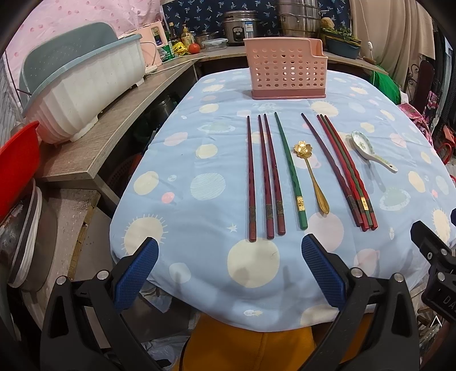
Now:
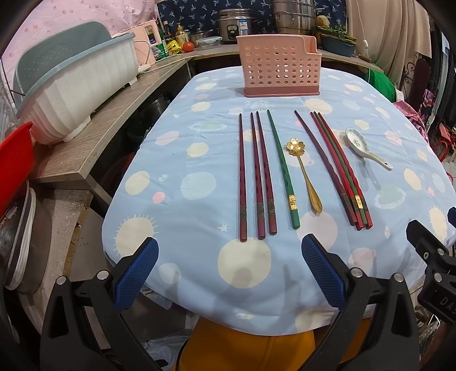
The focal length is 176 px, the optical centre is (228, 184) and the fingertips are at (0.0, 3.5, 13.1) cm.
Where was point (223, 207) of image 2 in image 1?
[232, 208]
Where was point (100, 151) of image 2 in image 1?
[108, 151]
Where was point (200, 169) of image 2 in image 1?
[209, 170]
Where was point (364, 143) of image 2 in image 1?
[369, 146]
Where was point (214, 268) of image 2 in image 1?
[223, 267]
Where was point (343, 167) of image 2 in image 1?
[349, 170]
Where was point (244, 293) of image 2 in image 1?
[253, 292]
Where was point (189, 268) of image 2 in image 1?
[197, 267]
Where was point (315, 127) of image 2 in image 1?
[322, 130]
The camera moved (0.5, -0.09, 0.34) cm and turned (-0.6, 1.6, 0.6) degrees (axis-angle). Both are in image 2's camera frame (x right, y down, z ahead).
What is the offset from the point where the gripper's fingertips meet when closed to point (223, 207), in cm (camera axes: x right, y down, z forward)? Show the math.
Match in image 1: (232, 208)
Lens distortion: small
Without the rotation = (232, 208) rotated by (0.6, -1.6, -0.6) degrees = (227, 206)
Shift in x = 227 − 223 = 4 px, too small to triangulate
Estimated depth ≈ 19.9 cm
Right of the camera = (x − centre x) × depth ÷ focal length = (223 − 228) × 19.9 ÷ 176 = -0.6 cm
Down from the camera = (y − centre y) × depth ÷ focal length = (207 − 184) × 19.9 ÷ 176 = 2.6 cm
Offset = (right, down, depth) − fingertips = (-0.6, 2.6, 19.9) − (0.0, 3.5, 13.1) = (-0.6, -0.9, 6.8) cm
Between the fingers? no
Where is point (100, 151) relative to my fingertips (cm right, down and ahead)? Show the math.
Match in image 1: (108, 151)
Lens distortion: too large to triangulate
Estimated depth ≈ 23.1 cm
Right of the camera ≈ -21.4 cm
Down from the camera ≈ -5.6 cm
Offset = (right, down, depth) − fingertips = (-21.4, -5.6, 23.1) − (0.0, 3.5, 13.1) = (-21.4, -9.1, 10.0) cm
Between the fingers? no
